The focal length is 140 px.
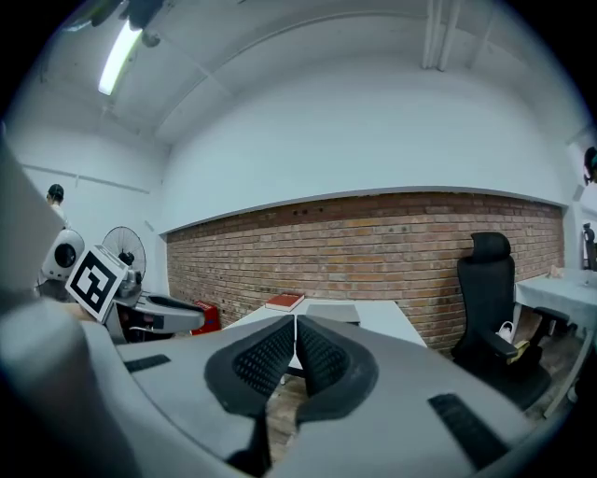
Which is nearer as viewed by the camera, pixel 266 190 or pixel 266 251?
pixel 266 190

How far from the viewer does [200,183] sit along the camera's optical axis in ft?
4.048

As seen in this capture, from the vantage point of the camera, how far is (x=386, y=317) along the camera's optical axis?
0.560 m

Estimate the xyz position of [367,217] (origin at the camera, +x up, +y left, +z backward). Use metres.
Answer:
(0.143, -0.419, -0.822)

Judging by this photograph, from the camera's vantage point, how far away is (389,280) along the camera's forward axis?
0.753 meters

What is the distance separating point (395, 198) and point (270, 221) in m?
0.872

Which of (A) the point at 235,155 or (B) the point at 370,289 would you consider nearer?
(B) the point at 370,289

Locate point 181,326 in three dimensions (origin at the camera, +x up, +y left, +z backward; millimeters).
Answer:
(-120, 165, -145)

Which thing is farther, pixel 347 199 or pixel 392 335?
pixel 347 199

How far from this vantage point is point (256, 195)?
0.953m

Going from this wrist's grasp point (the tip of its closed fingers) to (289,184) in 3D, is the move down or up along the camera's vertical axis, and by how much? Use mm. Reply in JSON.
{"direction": "up", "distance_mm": 416}

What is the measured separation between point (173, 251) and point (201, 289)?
2.788ft

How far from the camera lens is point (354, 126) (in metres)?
0.730

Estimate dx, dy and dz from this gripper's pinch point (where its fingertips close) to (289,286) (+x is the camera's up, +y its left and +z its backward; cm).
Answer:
(-26.9, 6.4, -86.9)

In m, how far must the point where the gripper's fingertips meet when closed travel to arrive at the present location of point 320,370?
0.050

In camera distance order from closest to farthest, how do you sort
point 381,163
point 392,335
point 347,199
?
point 392,335 < point 381,163 < point 347,199

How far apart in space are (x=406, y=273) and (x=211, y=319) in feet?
5.469

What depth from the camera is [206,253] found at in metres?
1.319

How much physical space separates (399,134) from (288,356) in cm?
110.4

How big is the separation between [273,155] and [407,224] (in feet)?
3.296

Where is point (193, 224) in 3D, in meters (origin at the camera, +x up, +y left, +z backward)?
(0.176, 1.134, -1.297)

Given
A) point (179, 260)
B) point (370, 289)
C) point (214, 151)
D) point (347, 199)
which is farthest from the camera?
point (179, 260)

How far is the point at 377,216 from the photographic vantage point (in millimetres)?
800

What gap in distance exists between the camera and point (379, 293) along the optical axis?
0.769m

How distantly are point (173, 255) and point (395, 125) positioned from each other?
2.756 m

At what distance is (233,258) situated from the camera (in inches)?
46.17

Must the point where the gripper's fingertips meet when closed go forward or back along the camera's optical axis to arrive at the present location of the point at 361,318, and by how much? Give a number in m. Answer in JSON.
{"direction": "forward", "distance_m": 0.489}
